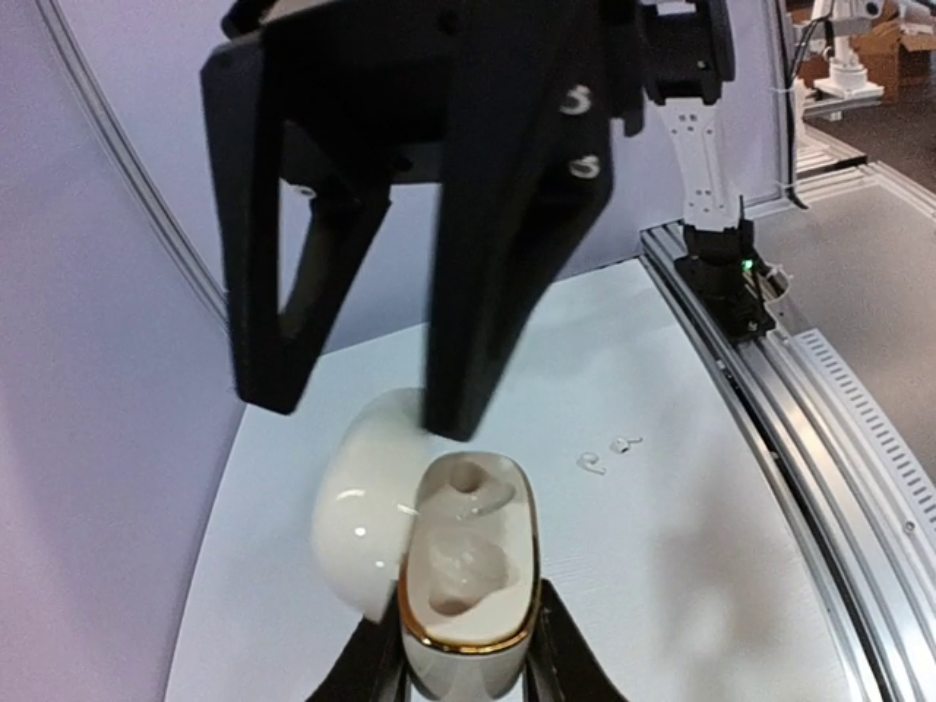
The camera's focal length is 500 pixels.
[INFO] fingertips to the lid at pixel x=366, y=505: 0.04 m.
